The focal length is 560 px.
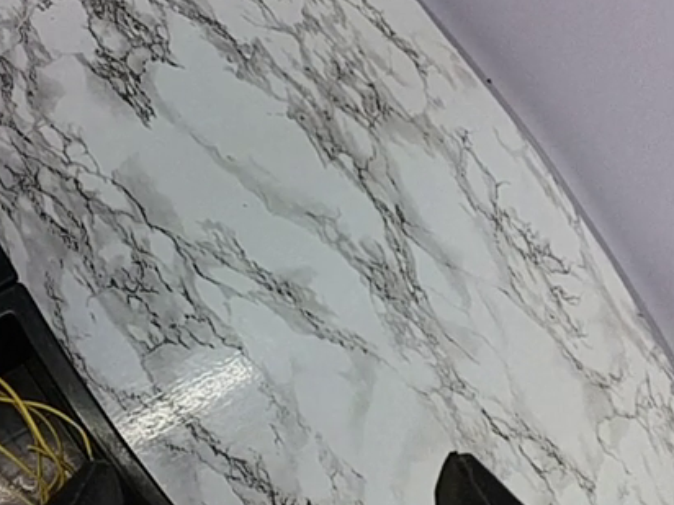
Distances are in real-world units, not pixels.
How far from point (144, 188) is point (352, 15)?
0.860 ft

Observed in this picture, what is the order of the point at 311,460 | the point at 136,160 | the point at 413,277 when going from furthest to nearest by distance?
1. the point at 413,277
2. the point at 136,160
3. the point at 311,460

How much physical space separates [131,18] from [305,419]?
29.1cm

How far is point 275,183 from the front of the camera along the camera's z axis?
1.151 feet

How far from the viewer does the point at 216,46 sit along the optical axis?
37.8 centimetres

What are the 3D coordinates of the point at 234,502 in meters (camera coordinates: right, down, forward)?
(-0.048, 0.126, 0.261)

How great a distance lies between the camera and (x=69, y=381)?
179 millimetres

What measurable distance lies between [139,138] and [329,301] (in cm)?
15.1

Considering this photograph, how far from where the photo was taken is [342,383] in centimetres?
31.5

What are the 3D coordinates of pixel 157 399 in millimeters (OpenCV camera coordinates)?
(-88, 75, 266)

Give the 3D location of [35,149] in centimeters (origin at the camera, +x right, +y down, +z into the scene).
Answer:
(-17.2, -5.7, 28.6)

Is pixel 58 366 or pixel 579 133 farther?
pixel 579 133

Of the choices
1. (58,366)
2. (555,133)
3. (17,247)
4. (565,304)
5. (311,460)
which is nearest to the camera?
(58,366)

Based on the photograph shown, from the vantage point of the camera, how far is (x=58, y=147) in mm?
294

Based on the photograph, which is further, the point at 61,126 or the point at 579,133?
the point at 579,133

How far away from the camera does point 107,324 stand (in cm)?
26.9

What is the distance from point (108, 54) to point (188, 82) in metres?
0.058

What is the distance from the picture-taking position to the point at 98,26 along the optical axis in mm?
340

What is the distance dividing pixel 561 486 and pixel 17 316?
13.97 inches

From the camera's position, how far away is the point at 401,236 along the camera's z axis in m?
0.379

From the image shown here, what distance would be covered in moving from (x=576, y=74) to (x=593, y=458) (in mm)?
324

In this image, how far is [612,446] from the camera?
39.3cm

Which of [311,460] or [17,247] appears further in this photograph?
[311,460]
